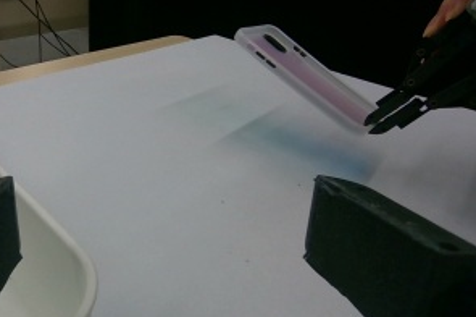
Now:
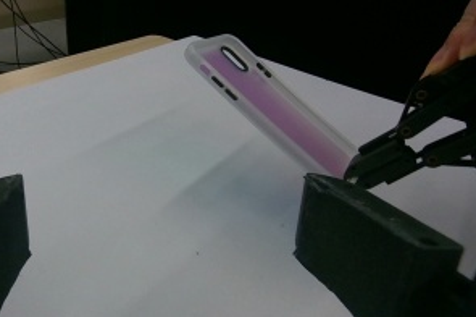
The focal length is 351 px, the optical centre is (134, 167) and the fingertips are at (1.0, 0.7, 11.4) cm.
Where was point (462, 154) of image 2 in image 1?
[457, 96]
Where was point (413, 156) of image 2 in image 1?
[419, 103]
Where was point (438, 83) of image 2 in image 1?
[433, 42]
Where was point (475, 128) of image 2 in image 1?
[467, 74]
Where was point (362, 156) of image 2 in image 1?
[378, 106]
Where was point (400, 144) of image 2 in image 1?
[408, 93]
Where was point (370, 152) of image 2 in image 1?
[384, 103]
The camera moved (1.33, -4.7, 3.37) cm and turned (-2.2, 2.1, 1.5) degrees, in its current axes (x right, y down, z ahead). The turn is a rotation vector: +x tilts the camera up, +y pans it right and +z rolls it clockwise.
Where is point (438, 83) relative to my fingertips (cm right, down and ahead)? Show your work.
In image 1: (433, 42)
Lens distortion: small
Without the rotation = (433, 42) rotated by (2.2, -2.1, -1.5) degrees = (412, 23)
Shift in y = 23 - 83 = -60 px
Pixels from centre = 23 - 167 = -144 px
Depth = (focal length * move down - pixels from centre * move ahead) / shift = (351 * (-4.7) - (-144) * 3.37) / (-60) = (-1649.7 - (-485.28)) / (-60) = -1164.42 / (-60) = 19.4 cm
Right of the camera ~ 17.0 cm
Down from the camera ~ -4.7 cm
Offset = (right, down, depth) - fingertips = (17.0, -4.7, 19.4) - (1.0, 0.7, 11.4) = (16.0, -5.4, 8.0) cm
Between the fingers? no
